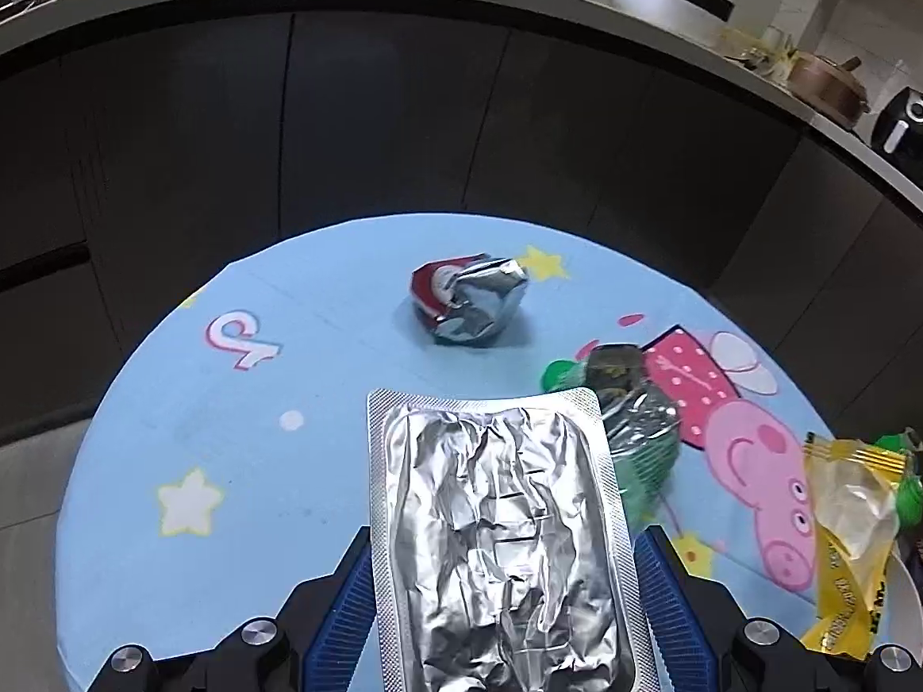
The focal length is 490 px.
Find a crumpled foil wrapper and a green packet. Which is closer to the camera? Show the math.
Crumpled foil wrapper: at (467, 304), depth ≈ 30.6 cm
Green packet: at (638, 435), depth ≈ 25.1 cm
Comparison: 25.1 < 30.6
Closer to the camera: green packet
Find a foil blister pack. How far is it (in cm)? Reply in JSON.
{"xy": [507, 570], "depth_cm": 11.2}
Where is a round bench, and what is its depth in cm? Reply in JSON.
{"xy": [130, 490], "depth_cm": 19.3}
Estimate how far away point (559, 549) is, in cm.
11.7
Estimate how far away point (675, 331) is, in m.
0.40
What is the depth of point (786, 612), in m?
0.25
